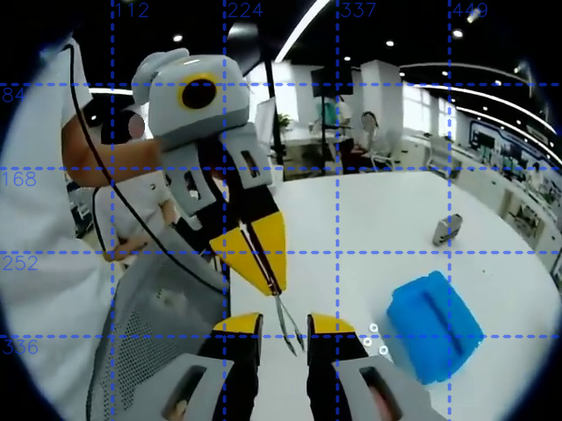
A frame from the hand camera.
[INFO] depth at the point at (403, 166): 2.78 meters
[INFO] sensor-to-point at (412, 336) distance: 0.18 meters
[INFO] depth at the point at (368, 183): 0.71 meters
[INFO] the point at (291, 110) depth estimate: 3.79 meters
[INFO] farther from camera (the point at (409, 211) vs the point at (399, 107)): The point at (399, 107)
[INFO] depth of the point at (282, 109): 3.74 meters
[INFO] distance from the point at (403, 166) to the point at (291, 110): 2.78 meters
